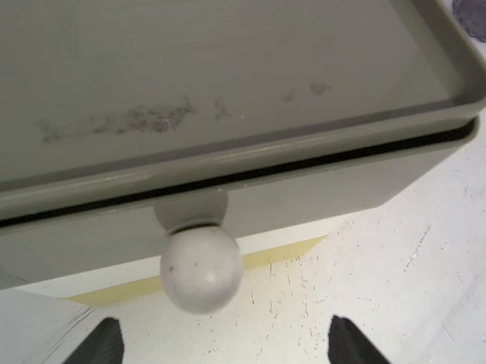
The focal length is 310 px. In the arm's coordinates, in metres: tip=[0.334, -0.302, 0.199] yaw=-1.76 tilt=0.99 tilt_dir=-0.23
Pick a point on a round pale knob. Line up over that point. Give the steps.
Round pale knob: at (201, 271)
Going straight down, the gripper lands at: (217, 344)
Offset right in the image ≈ -0.009 m
Offset up in the image ≈ 0.017 m
Image right, in the arm's axes = (cos(yaw), sin(yaw)) = (cos(-1.76), sin(-1.76)) = (-0.188, -0.982)
Image up, in the arm's axes = (-sin(yaw), cos(yaw)) = (0.982, -0.188)
Move = offset right × image right + offset up × image up = -0.009 × (-0.188, -0.982) + 0.017 × (0.982, -0.188) = (0.018, 0.006) m
Goal = tip + move = (0.334, -0.302) + (0.018, 0.006) = (0.352, -0.296) m
Distance to move = √(0.018² + 0.006²) = 0.019 m
Lined up before moving (within 0.02 m)? 0.019 < 0.02, so yes
